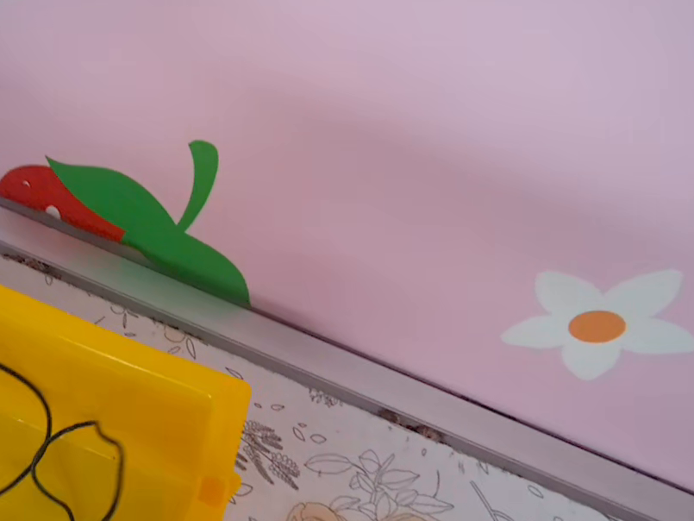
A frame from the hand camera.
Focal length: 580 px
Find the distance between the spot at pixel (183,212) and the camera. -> 0.273 m.
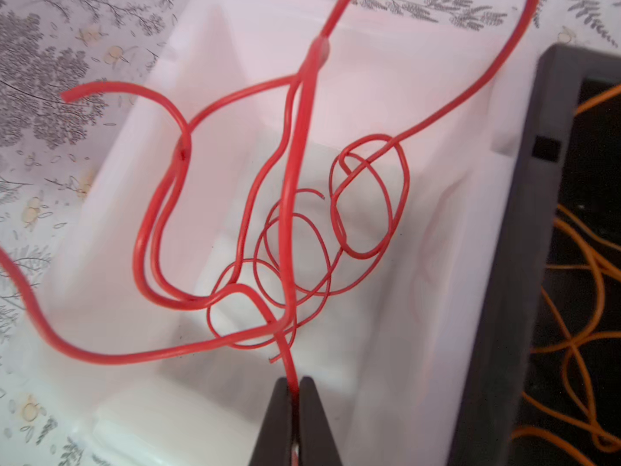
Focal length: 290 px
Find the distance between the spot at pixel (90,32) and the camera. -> 0.209 m.
